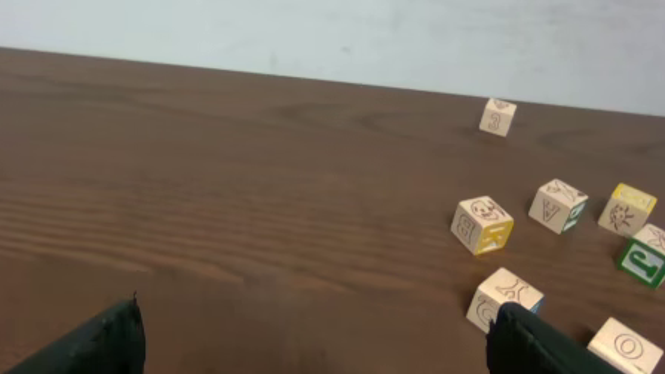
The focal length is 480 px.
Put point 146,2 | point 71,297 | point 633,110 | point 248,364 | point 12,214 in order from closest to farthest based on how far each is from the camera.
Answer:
point 248,364 → point 71,297 → point 12,214 → point 146,2 → point 633,110

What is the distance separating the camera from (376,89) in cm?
59.9

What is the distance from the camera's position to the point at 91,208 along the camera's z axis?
360mm

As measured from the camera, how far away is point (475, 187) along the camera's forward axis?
17.48 inches

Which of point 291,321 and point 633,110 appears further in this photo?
point 633,110

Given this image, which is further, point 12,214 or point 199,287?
point 12,214

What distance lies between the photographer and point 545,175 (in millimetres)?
476

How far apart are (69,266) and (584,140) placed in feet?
1.72

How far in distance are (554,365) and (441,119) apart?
0.50 m

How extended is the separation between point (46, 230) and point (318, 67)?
36.9cm

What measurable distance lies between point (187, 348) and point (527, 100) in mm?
523

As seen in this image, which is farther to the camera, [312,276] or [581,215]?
[581,215]

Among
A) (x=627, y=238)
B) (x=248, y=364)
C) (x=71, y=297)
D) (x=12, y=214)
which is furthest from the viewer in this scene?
(x=627, y=238)

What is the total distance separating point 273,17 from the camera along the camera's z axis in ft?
1.84

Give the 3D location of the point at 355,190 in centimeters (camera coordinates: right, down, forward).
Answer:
(2.0, 0.3, 42.0)

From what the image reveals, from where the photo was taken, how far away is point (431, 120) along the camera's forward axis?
0.55 m

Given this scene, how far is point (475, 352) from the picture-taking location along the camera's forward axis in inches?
11.71

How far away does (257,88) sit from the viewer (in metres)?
0.56

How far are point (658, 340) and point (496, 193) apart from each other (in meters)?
0.16

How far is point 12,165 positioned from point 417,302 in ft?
1.12

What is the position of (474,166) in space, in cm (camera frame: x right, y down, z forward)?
(13.8, -2.0, 47.3)

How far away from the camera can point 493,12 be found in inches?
21.97

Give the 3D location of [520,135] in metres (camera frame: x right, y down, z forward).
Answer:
(0.210, -0.058, 0.543)
